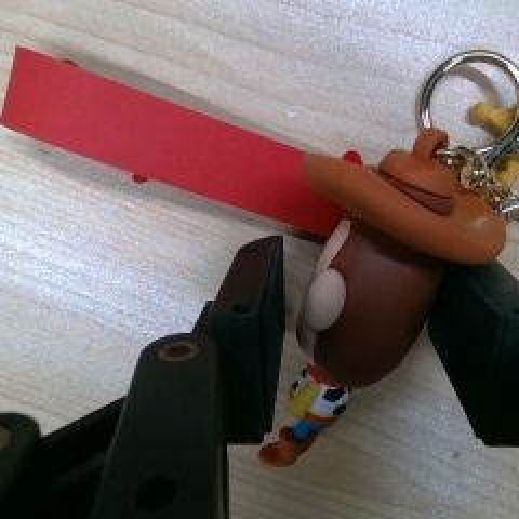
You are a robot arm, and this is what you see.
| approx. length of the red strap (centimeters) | 7 |
